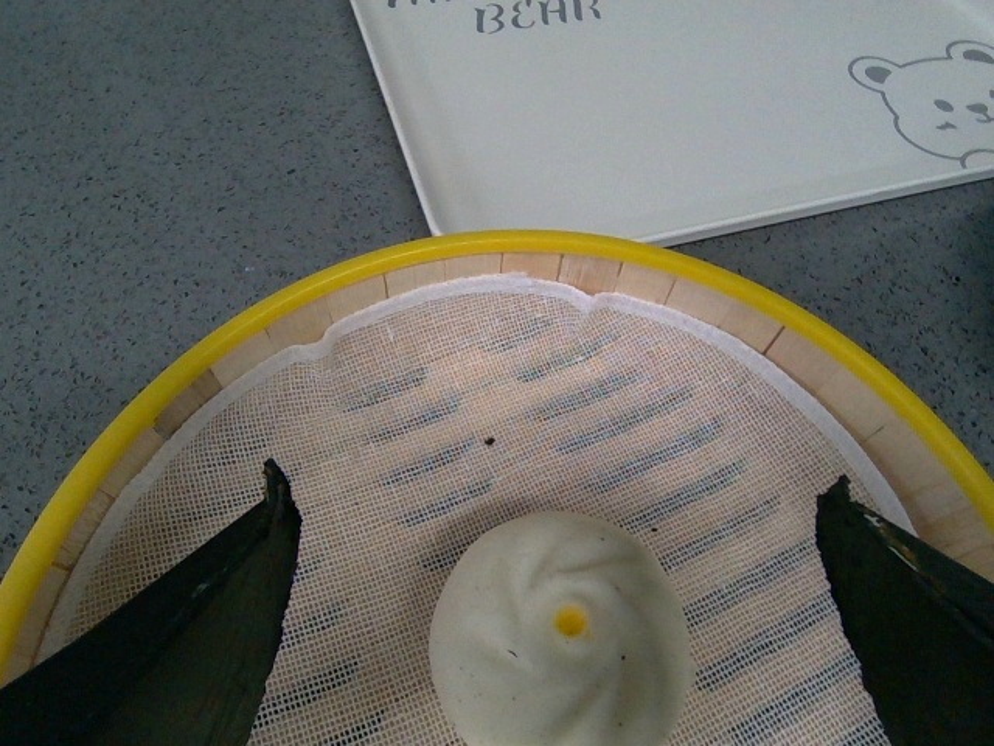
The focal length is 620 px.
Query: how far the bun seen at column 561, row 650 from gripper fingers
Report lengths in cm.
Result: 3.6
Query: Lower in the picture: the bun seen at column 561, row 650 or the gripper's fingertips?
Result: the bun seen at column 561, row 650
